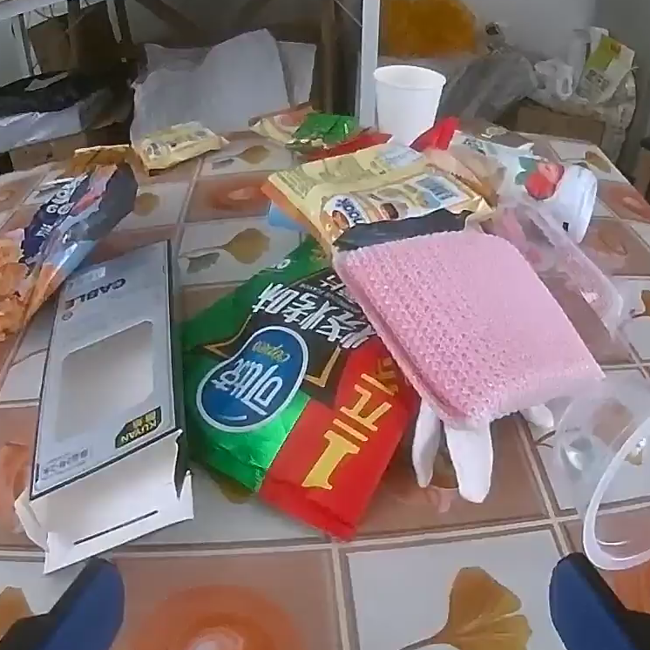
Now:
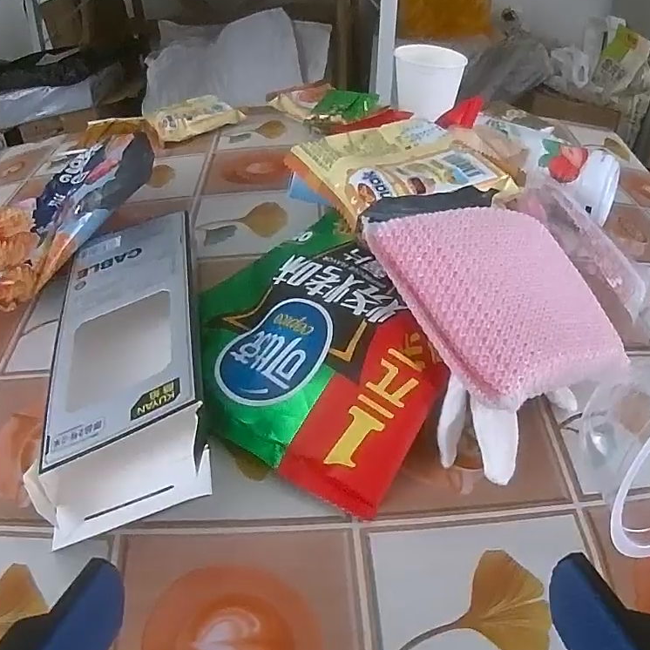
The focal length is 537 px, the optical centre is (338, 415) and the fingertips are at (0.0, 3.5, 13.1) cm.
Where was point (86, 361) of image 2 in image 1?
[73, 390]
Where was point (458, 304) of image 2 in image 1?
[424, 330]
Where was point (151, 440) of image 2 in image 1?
[135, 467]
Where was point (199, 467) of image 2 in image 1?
[180, 493]
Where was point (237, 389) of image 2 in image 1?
[217, 415]
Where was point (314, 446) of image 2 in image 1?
[293, 470]
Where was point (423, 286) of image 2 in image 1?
[390, 313]
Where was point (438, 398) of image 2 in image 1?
[411, 421]
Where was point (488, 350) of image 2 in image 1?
[453, 374]
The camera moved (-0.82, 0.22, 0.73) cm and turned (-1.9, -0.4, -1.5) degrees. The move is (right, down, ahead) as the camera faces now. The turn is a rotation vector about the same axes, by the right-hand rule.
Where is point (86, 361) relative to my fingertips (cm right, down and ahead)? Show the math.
Match in image 1: (73, 390)
Lens distortion: too large to triangulate
Depth ≈ 23.7 cm
Right of the camera ≈ -12.1 cm
Down from the camera ≈ -2.6 cm
From the fingertips = (right, down, depth) − fingertips = (-12.1, -2.6, 23.7) − (0.0, 3.5, 13.1) = (-12.1, -6.1, 10.6) cm
Between the fingers? no
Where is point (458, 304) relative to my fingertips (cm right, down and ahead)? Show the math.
Match in image 1: (424, 330)
Lens distortion: too large to triangulate
Depth ≈ 17.8 cm
Right of the camera ≈ 4.1 cm
Down from the camera ≈ -3.8 cm
From the fingertips = (right, down, depth) − fingertips = (4.1, -3.8, 17.8) − (0.0, 3.5, 13.1) = (4.1, -7.3, 4.7) cm
Between the fingers? no
